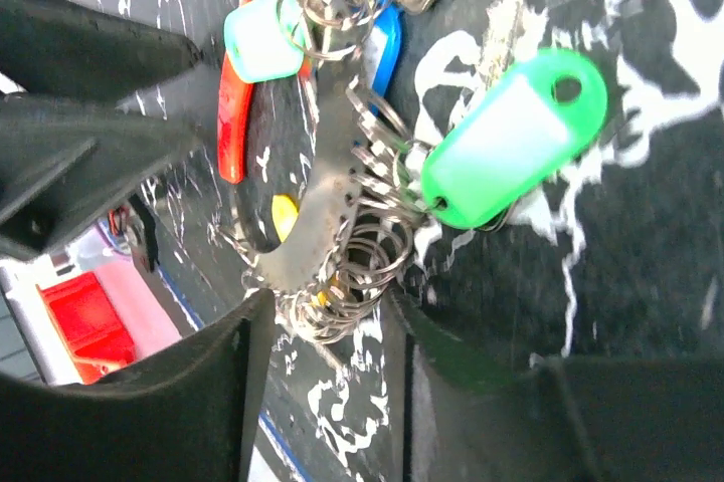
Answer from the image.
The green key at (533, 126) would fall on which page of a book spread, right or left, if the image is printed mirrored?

left

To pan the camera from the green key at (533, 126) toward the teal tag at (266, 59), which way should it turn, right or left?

left

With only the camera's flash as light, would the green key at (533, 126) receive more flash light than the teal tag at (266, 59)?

yes

